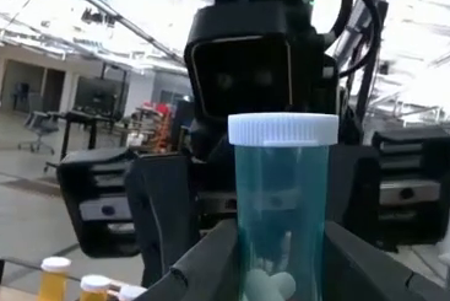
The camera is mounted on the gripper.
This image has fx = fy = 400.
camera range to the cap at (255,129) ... 0.091 meters
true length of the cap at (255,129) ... 0.025 meters
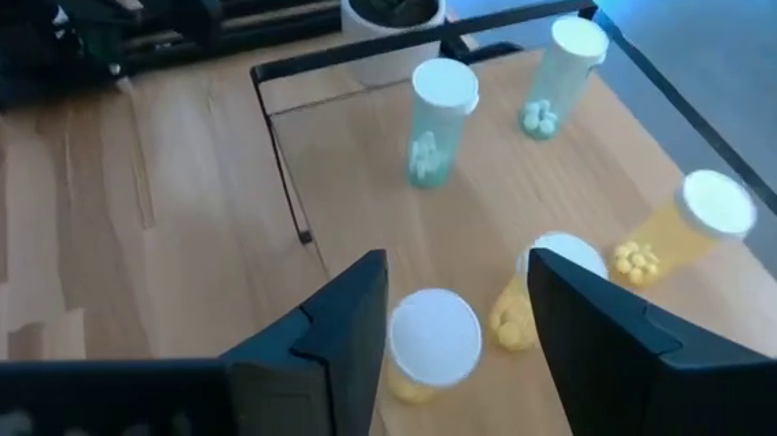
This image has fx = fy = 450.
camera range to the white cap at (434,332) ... 0.124 meters
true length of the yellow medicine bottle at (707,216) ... 0.064 meters
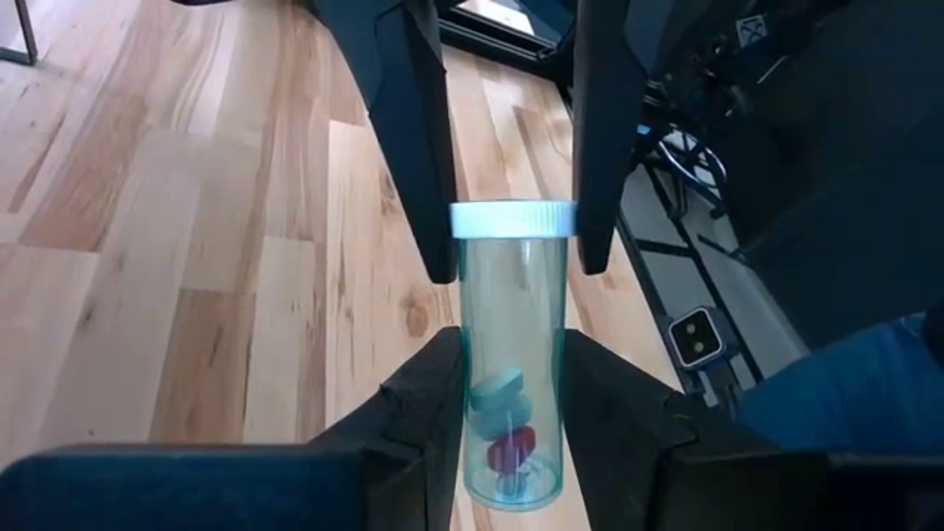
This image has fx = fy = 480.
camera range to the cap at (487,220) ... 0.091 meters
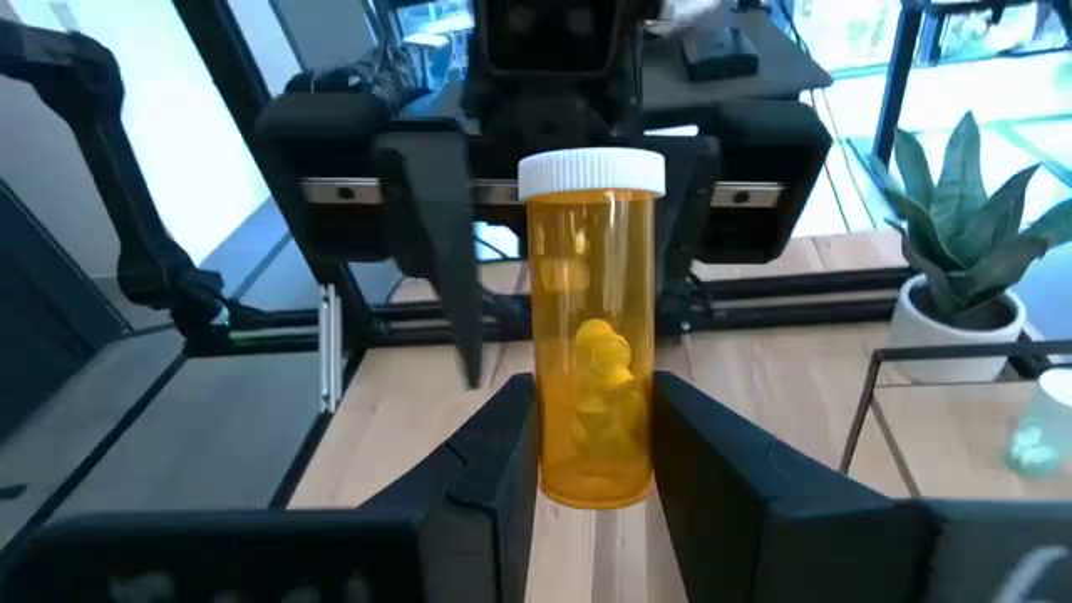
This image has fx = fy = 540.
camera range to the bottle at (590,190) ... 0.092 meters
